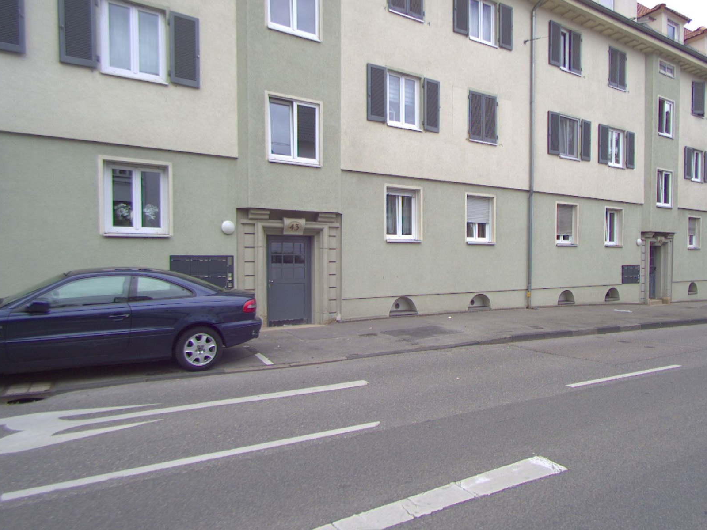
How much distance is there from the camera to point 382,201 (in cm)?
1168

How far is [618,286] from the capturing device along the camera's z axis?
55.2ft

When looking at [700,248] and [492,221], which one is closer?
[492,221]

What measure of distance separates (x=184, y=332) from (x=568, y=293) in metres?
13.8

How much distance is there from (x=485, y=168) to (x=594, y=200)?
18.7ft

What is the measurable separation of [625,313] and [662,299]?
7.67 m

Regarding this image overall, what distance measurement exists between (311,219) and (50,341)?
6015 mm

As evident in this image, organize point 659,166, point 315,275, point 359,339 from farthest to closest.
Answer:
point 659,166 > point 315,275 > point 359,339

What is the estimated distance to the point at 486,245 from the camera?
1337 centimetres

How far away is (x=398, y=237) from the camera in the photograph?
11851 mm

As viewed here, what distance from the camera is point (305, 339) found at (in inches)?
325

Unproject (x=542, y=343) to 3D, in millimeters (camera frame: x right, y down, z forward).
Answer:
(3749, 1496, 8384)

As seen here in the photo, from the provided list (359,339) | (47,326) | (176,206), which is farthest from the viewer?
(176,206)

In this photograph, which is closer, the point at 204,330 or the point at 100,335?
the point at 100,335

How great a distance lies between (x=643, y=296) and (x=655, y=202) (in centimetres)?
378

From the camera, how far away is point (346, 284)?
437 inches

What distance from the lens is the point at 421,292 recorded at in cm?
1228

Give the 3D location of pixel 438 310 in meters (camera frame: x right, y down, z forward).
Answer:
(2.41, 1.23, 12.21)

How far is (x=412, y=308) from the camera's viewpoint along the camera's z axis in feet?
39.6

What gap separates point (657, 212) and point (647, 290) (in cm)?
331

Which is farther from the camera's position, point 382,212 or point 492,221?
point 492,221

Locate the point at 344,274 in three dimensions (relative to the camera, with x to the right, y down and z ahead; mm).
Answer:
(-221, 224, 11091)

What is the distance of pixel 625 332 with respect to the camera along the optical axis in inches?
396
